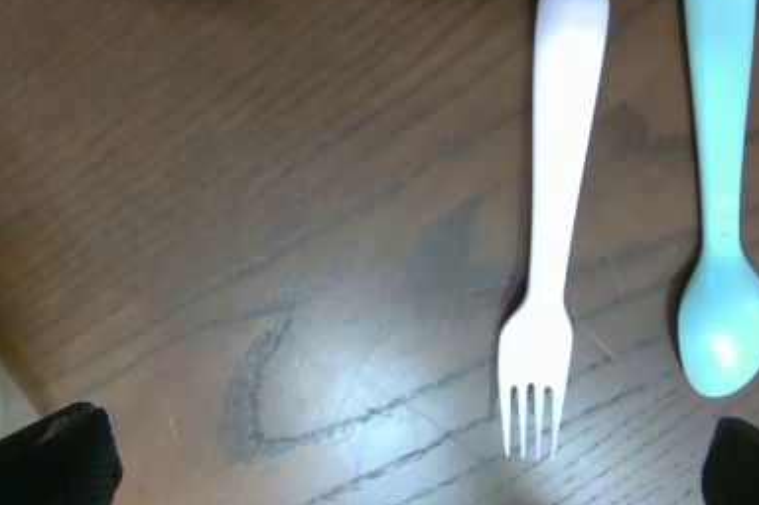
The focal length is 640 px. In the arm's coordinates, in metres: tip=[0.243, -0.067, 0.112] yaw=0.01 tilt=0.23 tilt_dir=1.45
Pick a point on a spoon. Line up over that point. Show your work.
Spoon: pixel (728, 318)
Where the gripper would land: (391, 260)
Offset right in the picture ≈ 0.112 m
Offset up in the picture ≈ -0.018 m
Picture right, in the arm's axes = (cos(yaw), sin(yaw)) = (cos(0.01), sin(0.01)) = (1.000, 0.010)
Picture up, in the arm's axes = (-sin(yaw), cos(yaw)) = (-0.010, 1.000)
Move = offset right · picture right + offset up · picture up = 0.112 · (1.000, 0.010) + (-0.018) · (-0.010, 1.000) = (0.112, -0.017) m
New position = tip + move = (0.243, -0.067) + (0.112, -0.017) = (0.355, -0.084) m
Distance to move = √(0.112² + (-0.017)²) = 0.113 m
Lined up already (within 0.02 m)? 0.113 ≥ 0.02, so no
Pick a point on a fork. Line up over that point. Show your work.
Fork: pixel (570, 32)
Where the gripper would land: (391, 260)
Offset right in the picture ≈ 0.054 m
Offset up in the picture ≈ 0.073 m
Picture right, in the arm's axes = (cos(yaw), sin(yaw)) = (cos(0.01), sin(0.01)) = (1.000, 0.010)
Picture up, in the arm's axes = (-sin(yaw), cos(yaw)) = (-0.010, 1.000)
Move = offset right · picture right + offset up · picture up = 0.054 · (1.000, 0.010) + 0.073 · (-0.010, 1.000) = (0.053, 0.074) m
New position = tip + move = (0.243, -0.067) + (0.053, 0.074) = (0.296, 0.007) m
Distance to move = √(0.053² + 0.074²) = 0.091 m
Lined up already (within 0.02 m)? 0.091 ≥ 0.02, so no
